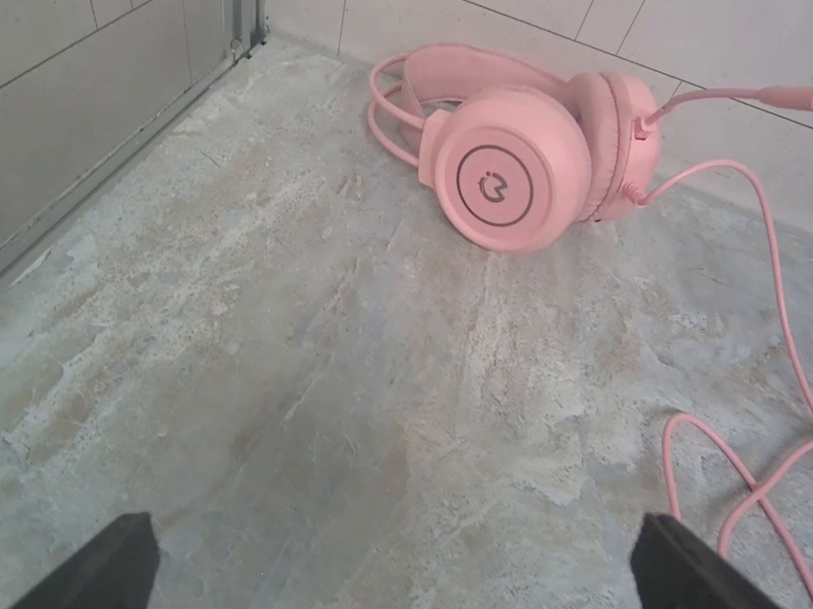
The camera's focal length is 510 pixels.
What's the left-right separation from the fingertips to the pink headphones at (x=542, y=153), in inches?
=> 3.5 in to the right.
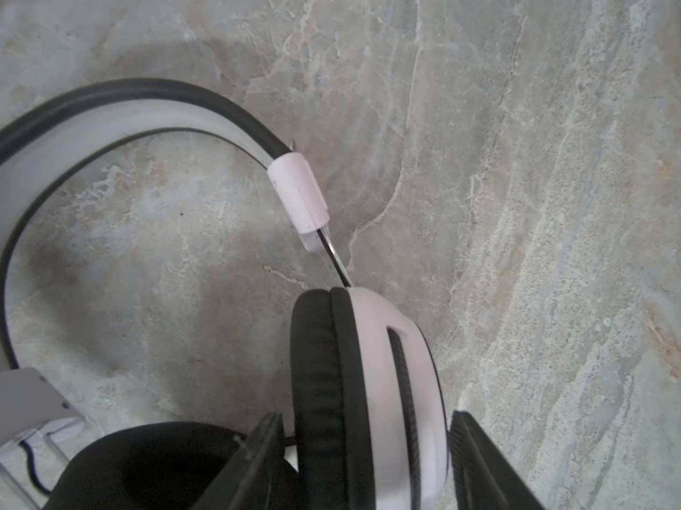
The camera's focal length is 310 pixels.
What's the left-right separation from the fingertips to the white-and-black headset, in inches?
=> 0.1 in to the right.
